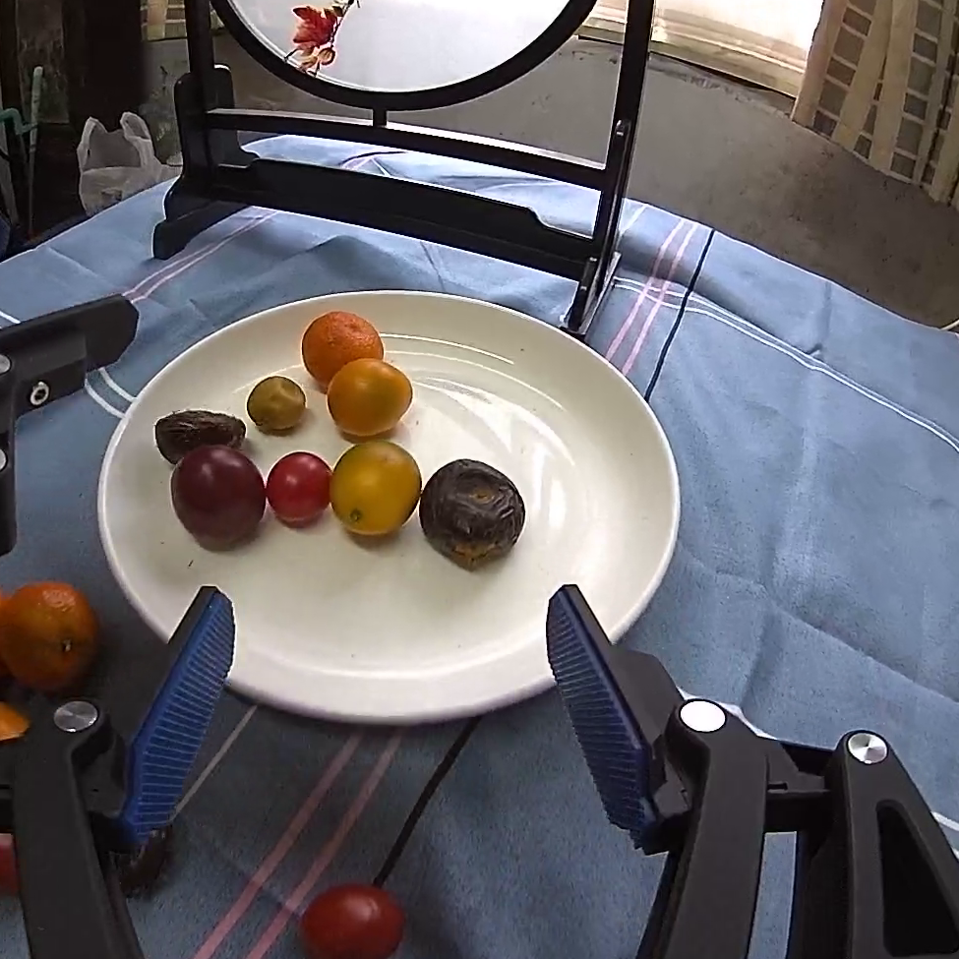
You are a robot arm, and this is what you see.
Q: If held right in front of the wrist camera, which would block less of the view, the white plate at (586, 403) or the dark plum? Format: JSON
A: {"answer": "the dark plum"}
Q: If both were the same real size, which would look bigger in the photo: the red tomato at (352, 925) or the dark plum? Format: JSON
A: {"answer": "the red tomato"}
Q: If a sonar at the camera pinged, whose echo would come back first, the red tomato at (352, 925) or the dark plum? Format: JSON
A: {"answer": "the red tomato"}
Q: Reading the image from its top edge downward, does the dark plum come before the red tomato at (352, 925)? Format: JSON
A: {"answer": "yes"}
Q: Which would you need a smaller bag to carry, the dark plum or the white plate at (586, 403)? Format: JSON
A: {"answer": "the dark plum"}
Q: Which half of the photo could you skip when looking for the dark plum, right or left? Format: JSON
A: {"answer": "right"}
